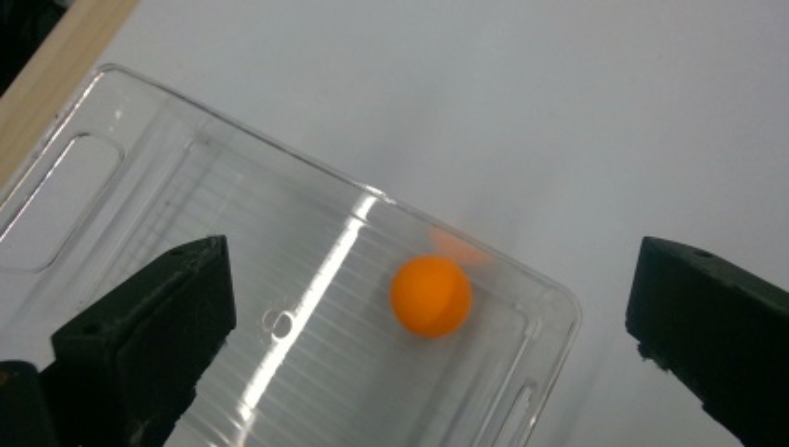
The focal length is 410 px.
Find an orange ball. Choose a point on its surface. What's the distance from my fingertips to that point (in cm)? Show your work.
Where the fingertips would meet: pixel (429, 250), depth ~ 11.4 cm
Orange ball: pixel (430, 287), depth ~ 18.7 cm
Ahead = object depth - fingertip depth = 18.7 - 11.4 = 7.3 cm
Right of the fingertips ~ 0.7 cm
Down from the fingertips ~ 2.2 cm
Straight-line distance = sqrt(ahead**2 + right**2 + down**2) = sqrt(7.3**2 + 0.7**2 + 2.2**2) = 7.7 cm
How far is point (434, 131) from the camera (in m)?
0.253
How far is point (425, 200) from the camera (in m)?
0.243
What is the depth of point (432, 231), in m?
0.238
